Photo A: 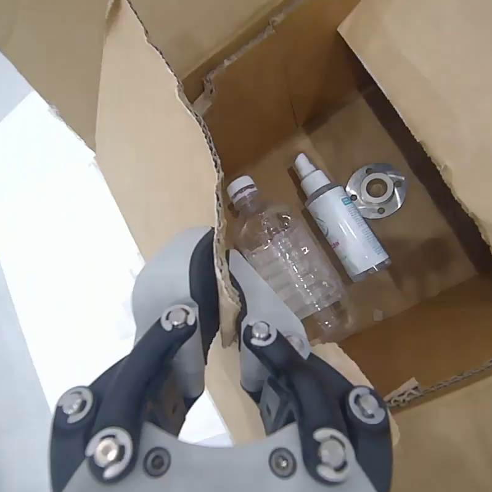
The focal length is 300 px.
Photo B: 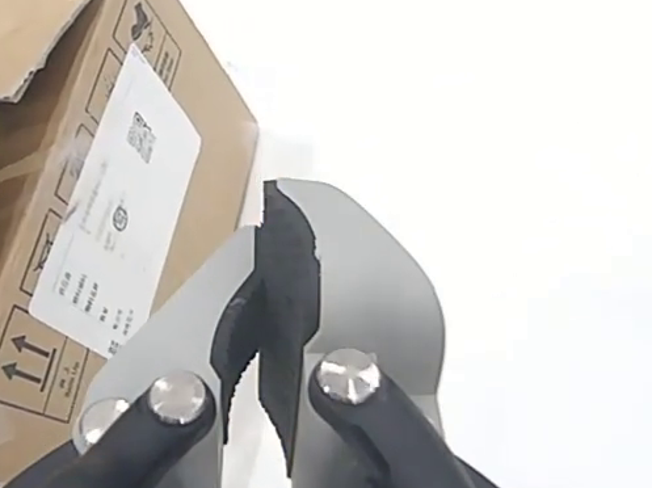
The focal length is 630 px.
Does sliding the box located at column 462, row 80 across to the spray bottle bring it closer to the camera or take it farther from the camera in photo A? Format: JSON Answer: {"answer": "farther"}
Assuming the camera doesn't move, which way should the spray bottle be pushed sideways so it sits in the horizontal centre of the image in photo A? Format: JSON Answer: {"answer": "left"}
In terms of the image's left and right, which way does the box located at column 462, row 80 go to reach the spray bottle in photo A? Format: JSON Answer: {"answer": "left"}
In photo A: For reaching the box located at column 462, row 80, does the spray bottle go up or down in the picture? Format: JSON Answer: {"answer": "up"}
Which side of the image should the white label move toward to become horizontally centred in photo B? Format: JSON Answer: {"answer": "right"}
